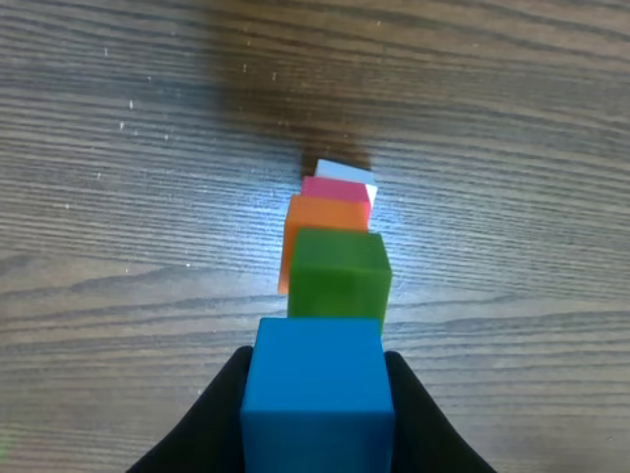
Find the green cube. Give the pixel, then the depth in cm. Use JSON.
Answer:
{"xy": [339, 273], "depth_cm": 11.0}

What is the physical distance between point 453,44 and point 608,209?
111 mm

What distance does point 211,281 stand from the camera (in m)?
0.224

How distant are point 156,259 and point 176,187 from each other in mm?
41

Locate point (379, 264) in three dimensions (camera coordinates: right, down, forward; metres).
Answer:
(0.017, 0.007, 0.112)

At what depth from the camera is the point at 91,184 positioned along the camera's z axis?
0.206m

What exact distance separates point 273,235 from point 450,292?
0.317ft

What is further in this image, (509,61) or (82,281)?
(82,281)

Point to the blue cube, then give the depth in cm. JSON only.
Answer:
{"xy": [318, 381], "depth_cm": 7.4}

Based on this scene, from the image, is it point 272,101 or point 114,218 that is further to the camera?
point 114,218

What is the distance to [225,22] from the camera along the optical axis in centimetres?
17.9

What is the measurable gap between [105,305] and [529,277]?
224 millimetres

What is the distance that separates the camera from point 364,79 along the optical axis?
18.6 cm

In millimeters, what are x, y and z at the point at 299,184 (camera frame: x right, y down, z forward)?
(-7, -25, 204)

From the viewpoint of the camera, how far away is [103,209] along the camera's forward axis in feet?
0.690

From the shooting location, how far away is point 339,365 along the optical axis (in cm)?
7.8

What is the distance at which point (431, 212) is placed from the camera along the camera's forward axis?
20.8 cm

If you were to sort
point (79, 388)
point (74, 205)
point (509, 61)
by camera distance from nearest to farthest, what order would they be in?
point (509, 61)
point (74, 205)
point (79, 388)

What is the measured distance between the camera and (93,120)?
195 mm
